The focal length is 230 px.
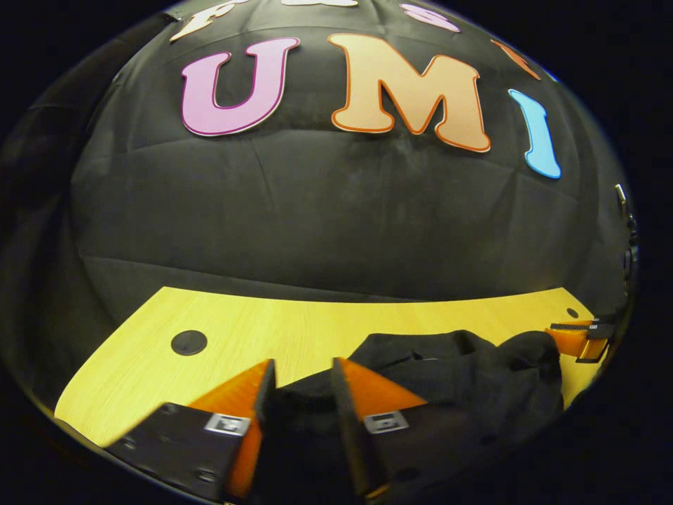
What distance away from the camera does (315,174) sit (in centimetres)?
35.1

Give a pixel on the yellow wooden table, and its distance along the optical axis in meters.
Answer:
(249, 330), 0.255 meters

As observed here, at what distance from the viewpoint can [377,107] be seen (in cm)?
30.2

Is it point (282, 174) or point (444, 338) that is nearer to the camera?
point (444, 338)

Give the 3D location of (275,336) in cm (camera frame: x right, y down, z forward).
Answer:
(-7.4, 12.1, 25.3)

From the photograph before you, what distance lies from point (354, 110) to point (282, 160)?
16.4 cm

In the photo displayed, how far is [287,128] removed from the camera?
1.053 feet

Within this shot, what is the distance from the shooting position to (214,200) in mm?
361

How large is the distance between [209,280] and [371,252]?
1.110 feet

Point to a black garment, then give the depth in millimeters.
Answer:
[458, 372], 190 millimeters

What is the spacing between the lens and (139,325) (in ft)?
0.69

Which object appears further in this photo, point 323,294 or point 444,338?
point 323,294

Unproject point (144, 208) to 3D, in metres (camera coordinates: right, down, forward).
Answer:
(-0.427, -0.118, 0.351)

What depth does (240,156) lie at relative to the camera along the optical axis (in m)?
0.34

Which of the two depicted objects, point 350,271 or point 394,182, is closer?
point 394,182

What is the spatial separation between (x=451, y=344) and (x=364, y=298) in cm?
21.4

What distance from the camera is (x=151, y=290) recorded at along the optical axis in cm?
40.2

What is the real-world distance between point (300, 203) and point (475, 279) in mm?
426

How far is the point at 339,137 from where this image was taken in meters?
0.33
